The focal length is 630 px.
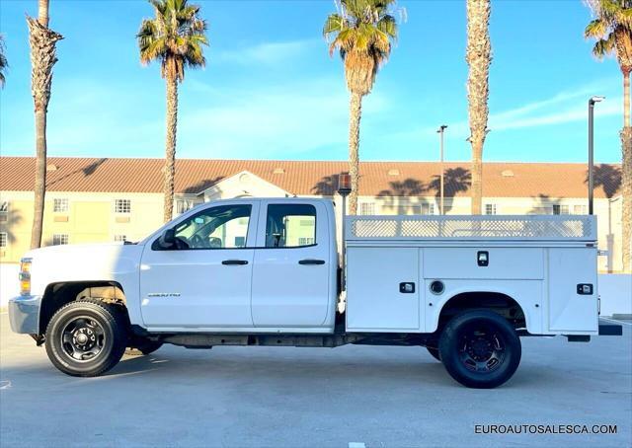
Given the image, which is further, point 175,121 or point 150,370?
point 175,121

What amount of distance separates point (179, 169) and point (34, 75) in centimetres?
3059

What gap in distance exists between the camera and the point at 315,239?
24.4 ft

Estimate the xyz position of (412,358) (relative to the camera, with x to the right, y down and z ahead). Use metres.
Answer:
(1.47, 2.06, 9.62)

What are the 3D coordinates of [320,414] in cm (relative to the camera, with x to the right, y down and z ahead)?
(4, 188, 619)

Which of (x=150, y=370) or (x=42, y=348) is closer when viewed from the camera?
(x=150, y=370)

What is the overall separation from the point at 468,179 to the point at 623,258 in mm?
22993

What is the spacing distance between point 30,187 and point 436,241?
155 feet

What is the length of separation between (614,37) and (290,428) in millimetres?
26346

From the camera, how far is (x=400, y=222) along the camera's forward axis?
287 inches

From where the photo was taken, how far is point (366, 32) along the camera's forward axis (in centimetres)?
2734

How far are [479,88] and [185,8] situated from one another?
1575cm

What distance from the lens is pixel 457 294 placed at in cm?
724

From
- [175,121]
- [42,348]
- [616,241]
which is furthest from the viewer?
[616,241]

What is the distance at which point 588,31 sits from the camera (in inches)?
1065

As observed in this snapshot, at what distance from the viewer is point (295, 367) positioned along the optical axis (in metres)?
8.70

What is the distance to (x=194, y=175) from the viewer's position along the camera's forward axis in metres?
50.5

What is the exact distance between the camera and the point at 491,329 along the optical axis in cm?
733

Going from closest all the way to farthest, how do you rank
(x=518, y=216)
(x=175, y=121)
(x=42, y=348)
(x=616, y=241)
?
(x=518, y=216) < (x=42, y=348) < (x=175, y=121) < (x=616, y=241)

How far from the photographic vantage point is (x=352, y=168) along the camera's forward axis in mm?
27406

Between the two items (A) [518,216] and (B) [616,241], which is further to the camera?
(B) [616,241]

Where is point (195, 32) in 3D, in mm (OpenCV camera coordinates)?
(-5652, -8974, 29359)

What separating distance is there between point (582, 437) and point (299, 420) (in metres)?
2.55
